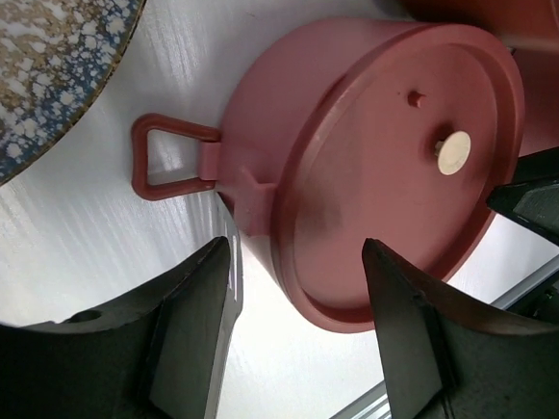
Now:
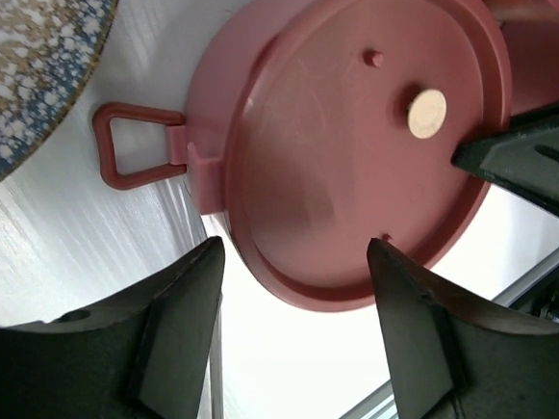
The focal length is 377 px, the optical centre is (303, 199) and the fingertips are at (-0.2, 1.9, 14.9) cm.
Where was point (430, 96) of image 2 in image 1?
[459, 137]
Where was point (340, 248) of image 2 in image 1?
[356, 269]
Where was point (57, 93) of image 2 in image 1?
[73, 93]
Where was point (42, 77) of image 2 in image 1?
[59, 75]
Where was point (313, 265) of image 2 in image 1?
[334, 287]
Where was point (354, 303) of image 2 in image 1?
[367, 322]
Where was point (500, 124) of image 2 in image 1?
[510, 162]
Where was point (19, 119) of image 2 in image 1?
[31, 118]
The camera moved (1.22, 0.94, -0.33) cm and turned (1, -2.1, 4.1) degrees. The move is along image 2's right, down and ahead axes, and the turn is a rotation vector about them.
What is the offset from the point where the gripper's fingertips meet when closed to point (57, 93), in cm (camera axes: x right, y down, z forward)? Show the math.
Match in image 1: (73, 93)
Lens distortion: small
With the camera's turn undone = (73, 93) rotated by (-1, 2.1, -4.1) degrees = (86, 118)
Disparity in x = 86 − 57 = 29 px
Pixels from centre = 86 − 303 = -217 px
Depth = (focal length × move right − pixels from centre × move ahead) ÷ disparity = (377 × 1.22 − (-217) × (-0.33)) ÷ 29 = (459.94 − 71.61) ÷ 29 = 388.33 ÷ 29 = 13.4 cm
Right of the camera ≈ -8.9 cm
Down from the camera ≈ -3.8 cm
Offset = (right, down, depth) − fingertips = (-8.9, -3.8, 13.4) − (-0.2, 1.9, 14.9) = (-8.7, -5.7, -1.5) cm
Would the fingertips close on that exact spot? no
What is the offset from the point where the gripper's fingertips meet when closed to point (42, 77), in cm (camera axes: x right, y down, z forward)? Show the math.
Match in image 1: (59, 75)
Lens distortion: small
With the camera's turn undone = (59, 75) rotated by (-1, 2.1, -4.1) degrees = (72, 102)
Disparity in x = 72 − 42 = 30 px
Pixels from centre = 72 − 303 = -231 px
Depth = (focal length × move right − pixels from centre × move ahead) ÷ disparity = (377 × 1.22 − (-231) × (-0.33)) ÷ 30 = (459.94 − 76.23) ÷ 30 = 383.71 ÷ 30 = 12.8 cm
Right of the camera ≈ -9.0 cm
Down from the camera ≈ -4.2 cm
Offset = (right, down, depth) − fingertips = (-9.0, -4.2, 12.8) − (-0.2, 1.9, 14.9) = (-8.8, -6.1, -2.1) cm
Would the fingertips close on that exact spot? no
